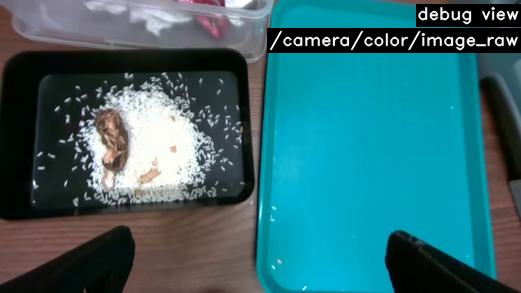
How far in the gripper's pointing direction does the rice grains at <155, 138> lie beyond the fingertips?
8.8 inches
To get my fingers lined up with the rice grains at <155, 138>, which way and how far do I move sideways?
left: 5.1 inches
